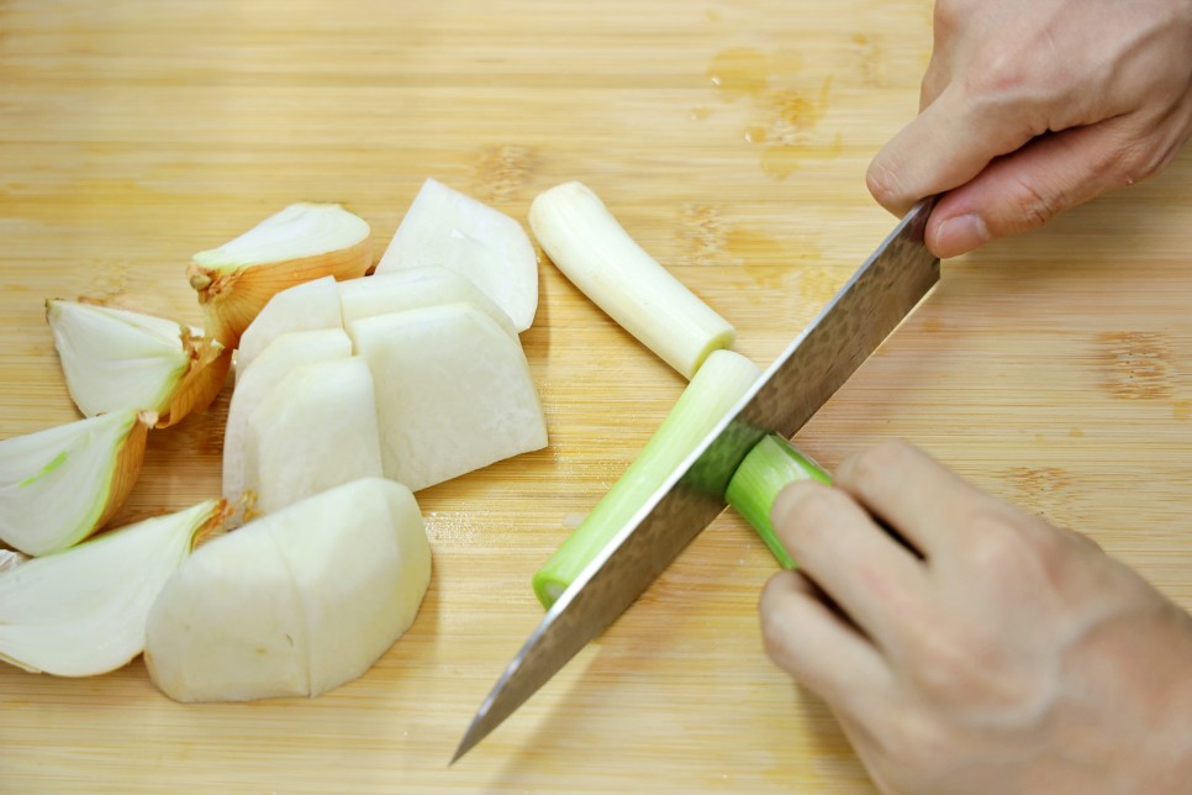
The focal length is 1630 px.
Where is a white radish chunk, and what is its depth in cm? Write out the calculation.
Position in the image: (293, 599)
Edge pixels: (149, 673), (423, 527)
Size in pixels = sqrt((423 - 149)^2 + (673 - 527)^2) = 310 px
True size: about 7.7 cm
Distance = focal length * true size / size in pixels = 1630 * 7.7 / 310 = 40.5 cm
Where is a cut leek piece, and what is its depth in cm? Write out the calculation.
Position in the image: (652, 467)
Edge pixels: (538, 598), (745, 358)
Size in pixels = sqrt((745 - 538)^2 + (598 - 358)^2) = 317 px
True size: about 8.3 cm
Distance = focal length * true size / size in pixels = 1630 * 8.3 / 317 = 42.7 cm
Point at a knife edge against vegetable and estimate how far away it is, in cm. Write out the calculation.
Position in the image: (717, 461)
Edge pixels: (451, 762), (929, 199)
Size in pixels = sqrt((929 - 451)^2 + (762 - 199)^2) = 739 px
True size: about 18.9 cm
Distance = focal length * true size / size in pixels = 1630 * 18.9 / 739 = 41.7 cm
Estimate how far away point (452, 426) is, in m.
0.439
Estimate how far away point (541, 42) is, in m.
0.524
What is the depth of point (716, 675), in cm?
41.5
